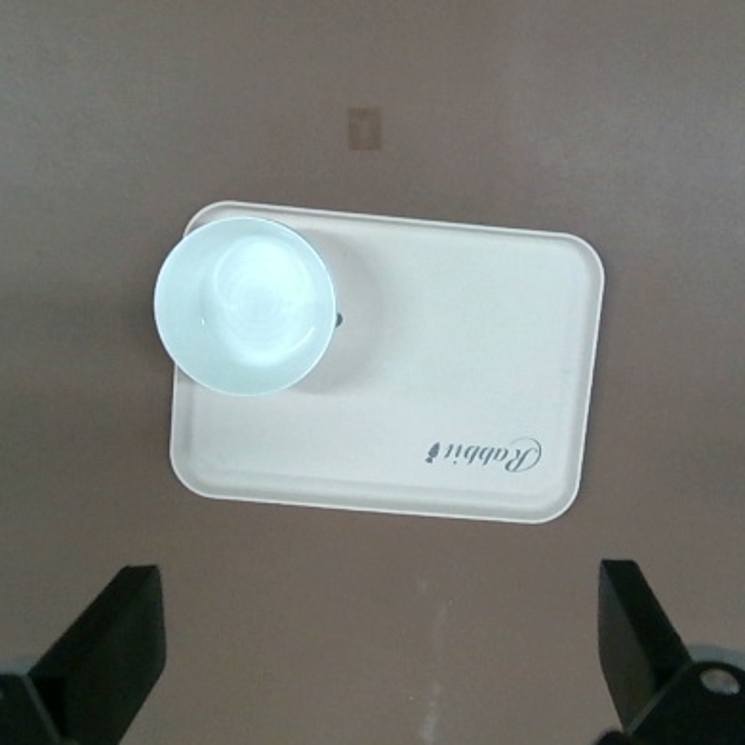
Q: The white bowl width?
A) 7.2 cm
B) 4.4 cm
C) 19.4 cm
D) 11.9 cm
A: D)
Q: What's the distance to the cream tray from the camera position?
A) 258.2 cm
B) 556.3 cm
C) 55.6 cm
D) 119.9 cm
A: C)
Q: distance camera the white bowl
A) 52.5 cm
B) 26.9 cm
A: A)
